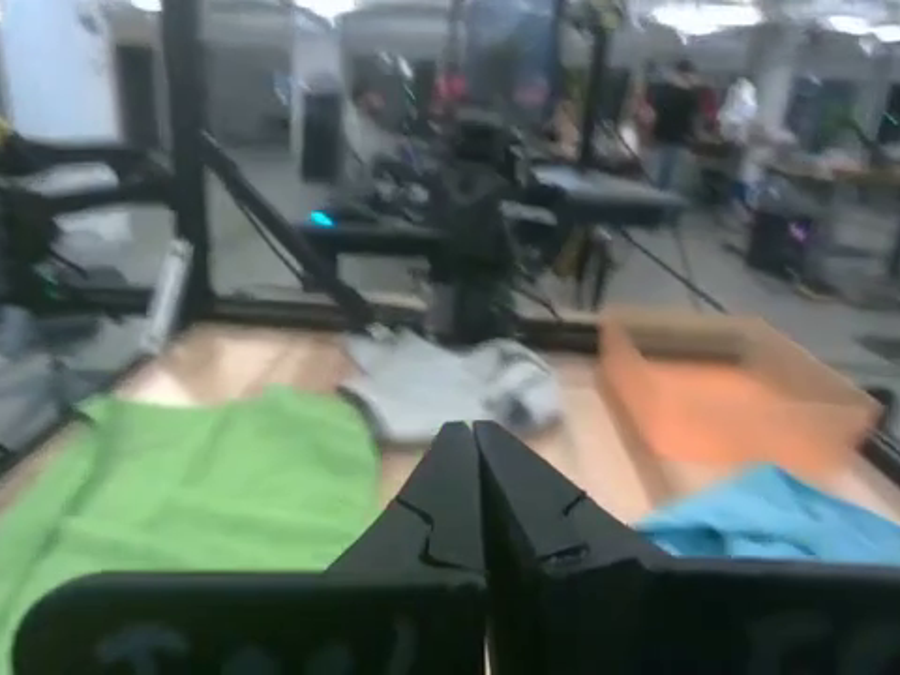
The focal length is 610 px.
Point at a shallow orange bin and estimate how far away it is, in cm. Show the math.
Pixel: (732, 400)
Edge pixels: (599, 374), (878, 409)
Size in pixels = sqrt((878 - 599)^2 + (409 - 374)^2) = 281 px
Actual size: about 26.1 cm
Distance from the camera = focal length * actual size / size in pixels = 610 * 26.1 / 281 = 56.7 cm
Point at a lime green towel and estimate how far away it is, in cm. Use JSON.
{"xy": [227, 488], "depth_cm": 46.2}
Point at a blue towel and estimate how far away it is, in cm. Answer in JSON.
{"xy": [762, 516], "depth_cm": 42.1}
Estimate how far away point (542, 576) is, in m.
0.062
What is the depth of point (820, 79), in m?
3.802
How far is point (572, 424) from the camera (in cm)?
58.7
